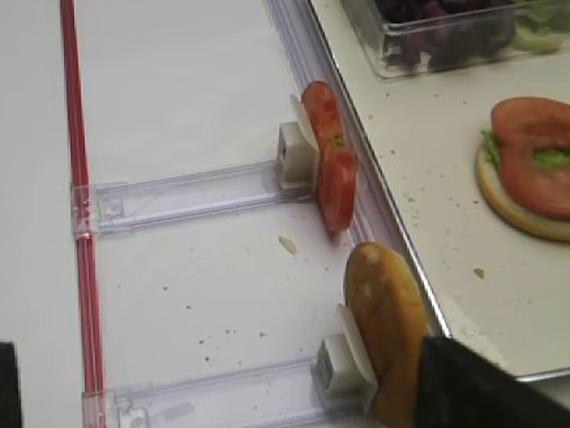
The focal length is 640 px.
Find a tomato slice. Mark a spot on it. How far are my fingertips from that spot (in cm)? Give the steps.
Where the fingertips would meet: at (219, 383), depth ~ 12.1 cm
Tomato slice: at (338, 167), depth ~ 35.0 cm
Forward = object depth - fingertip depth = 35.0 - 12.1 = 22.9 cm
Right of the fingertips ~ 6.7 cm
Down from the fingertips ~ -6.5 cm
Distance = sqrt(forward**2 + right**2 + down**2) = sqrt(22.9**2 + 6.7**2 + (-6.5)**2) = 24.7 cm
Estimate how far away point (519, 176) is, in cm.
37.4
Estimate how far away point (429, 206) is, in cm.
39.3
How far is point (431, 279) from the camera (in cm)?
36.7
